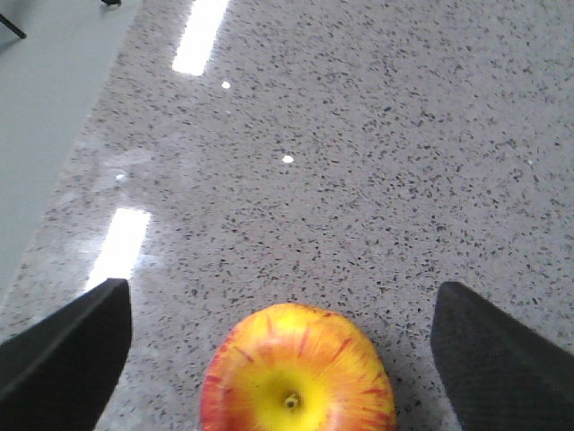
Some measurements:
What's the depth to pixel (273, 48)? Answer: I'd say 29.1 cm.
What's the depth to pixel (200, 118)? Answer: I'd say 27.2 cm.
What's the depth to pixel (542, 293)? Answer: I'd say 22.0 cm.
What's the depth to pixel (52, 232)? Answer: I'd say 24.7 cm.
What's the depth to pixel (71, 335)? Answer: I'd say 8.5 cm.
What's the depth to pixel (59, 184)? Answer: I'd say 25.9 cm.
